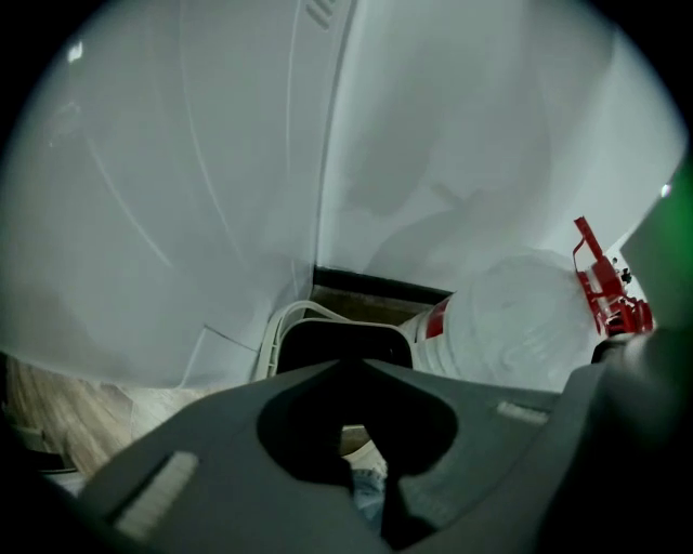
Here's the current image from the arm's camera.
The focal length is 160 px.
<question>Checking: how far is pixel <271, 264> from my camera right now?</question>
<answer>15.6 cm.</answer>
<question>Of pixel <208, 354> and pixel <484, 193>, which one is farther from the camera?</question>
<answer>Pixel <484, 193>.</answer>
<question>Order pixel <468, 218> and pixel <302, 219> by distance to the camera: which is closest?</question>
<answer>Pixel <302, 219>.</answer>
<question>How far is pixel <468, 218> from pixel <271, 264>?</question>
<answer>35.9 cm.</answer>
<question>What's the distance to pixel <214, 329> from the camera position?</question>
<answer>8.4 cm.</answer>
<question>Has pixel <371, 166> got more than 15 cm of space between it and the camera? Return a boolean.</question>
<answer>True</answer>
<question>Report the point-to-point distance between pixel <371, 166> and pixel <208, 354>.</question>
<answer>30.0 cm.</answer>
